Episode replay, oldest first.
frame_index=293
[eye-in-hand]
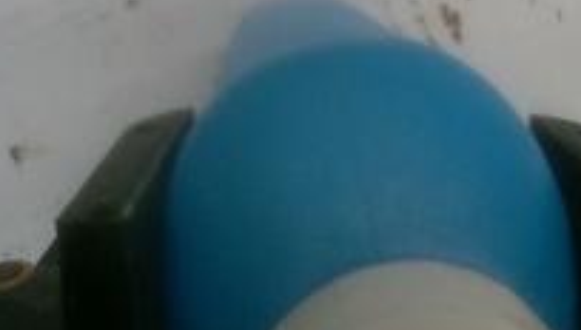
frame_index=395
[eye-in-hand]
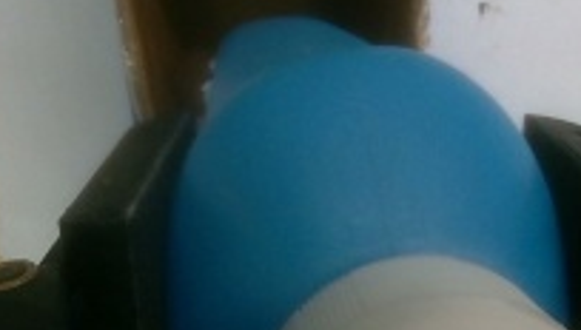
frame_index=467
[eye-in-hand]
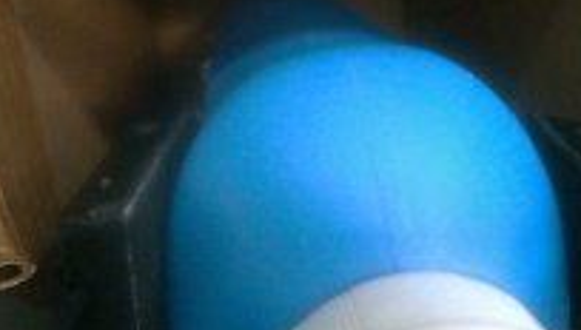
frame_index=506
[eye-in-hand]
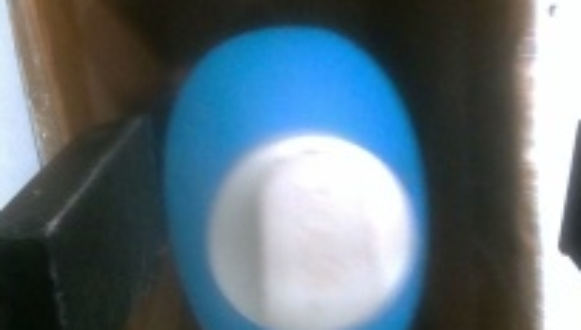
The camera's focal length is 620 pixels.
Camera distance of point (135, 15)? I'd estimate 8.3 inches.
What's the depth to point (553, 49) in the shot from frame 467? Somewhere near 4.4 inches.
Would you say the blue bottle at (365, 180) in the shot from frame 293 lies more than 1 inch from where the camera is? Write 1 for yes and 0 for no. 1
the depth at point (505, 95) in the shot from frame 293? About 9.9 inches from the camera.
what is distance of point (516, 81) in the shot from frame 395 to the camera Estimated at 14.7 inches.
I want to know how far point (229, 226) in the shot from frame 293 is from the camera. I'd say 3.1 inches.
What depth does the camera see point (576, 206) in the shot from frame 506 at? Depth: 4.2 inches.
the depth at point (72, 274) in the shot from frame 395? 3.0 inches.
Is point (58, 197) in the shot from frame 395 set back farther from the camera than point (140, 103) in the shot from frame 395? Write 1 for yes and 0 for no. 1
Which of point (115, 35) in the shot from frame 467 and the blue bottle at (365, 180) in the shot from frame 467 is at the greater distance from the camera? It's point (115, 35) in the shot from frame 467.
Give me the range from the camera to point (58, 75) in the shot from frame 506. Point (58, 75) in the shot from frame 506 sits about 4.8 inches away.
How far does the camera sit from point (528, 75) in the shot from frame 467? Somewhere near 5.2 inches.
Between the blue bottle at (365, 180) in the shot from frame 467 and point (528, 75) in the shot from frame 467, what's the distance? Around 3.0 inches, point to point.
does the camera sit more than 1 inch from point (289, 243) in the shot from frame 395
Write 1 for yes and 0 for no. 1
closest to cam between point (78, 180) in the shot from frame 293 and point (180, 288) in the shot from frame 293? Point (180, 288) in the shot from frame 293 is closer.
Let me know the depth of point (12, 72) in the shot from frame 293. The depth is 9.5 inches.
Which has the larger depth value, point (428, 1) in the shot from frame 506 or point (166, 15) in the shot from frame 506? Point (166, 15) in the shot from frame 506 is farther.
